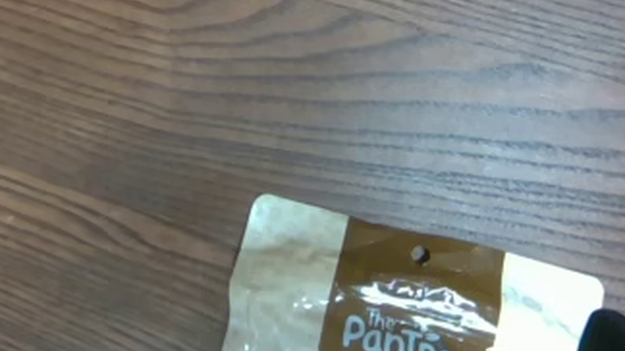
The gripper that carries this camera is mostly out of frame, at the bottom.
How big is the sideways gap from the hand to the packet, and which way? Answer in a sentence.
Seen from the wrist camera, the packet is offset from the fingertips by 0.071 m to the right.

Depth reading at the packet? Answer in a sentence.
The packet lies at roughly 0.265 m from the camera.

